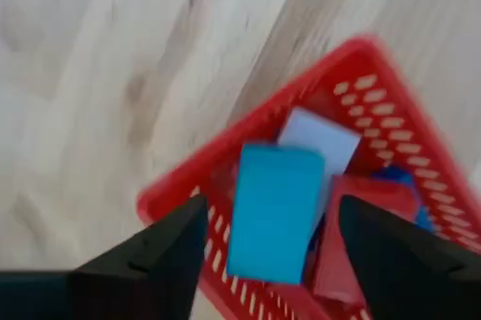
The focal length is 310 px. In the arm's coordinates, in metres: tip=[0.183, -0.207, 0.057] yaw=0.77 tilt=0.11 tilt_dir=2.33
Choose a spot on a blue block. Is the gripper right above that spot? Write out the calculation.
Blue block: at (275, 210)
Spot straight below the gripper: (269, 186)
Offset right in the image ≈ 0.002 m
Offset up in the image ≈ -0.011 m
Image right, in the arm's axes = (cos(yaw), sin(yaw)) = (cos(0.77), sin(0.77)) = (0.718, 0.696)
Image up, in the arm's axes = (-sin(yaw), cos(yaw)) = (-0.696, 0.718)
Move = offset right × image right + offset up × image up = 0.002 × (0.718, 0.696) + (-0.011) × (-0.696, 0.718) = (0.009, -0.007) m
Goal = tip + move = (0.183, -0.207) + (0.009, -0.007) = (0.192, -0.214) m
Distance to move = √(0.009² + (-0.007)²) = 0.011 m
Lined up (within 0.02 m)? 0.011 < 0.02, so yes
